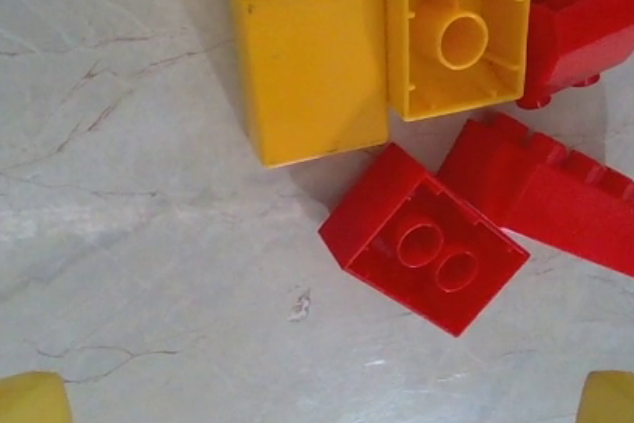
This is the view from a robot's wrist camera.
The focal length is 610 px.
A person facing the same way as the camera: which side of the side-lying yellow brick at [310, 78] is the red brick at [592, 24] on for them, right or left?
right
Which way would a fan aimed from the red brick at [592, 24] at the side-lying yellow brick at [310, 78] push the air, left or right as seen by the camera?
left
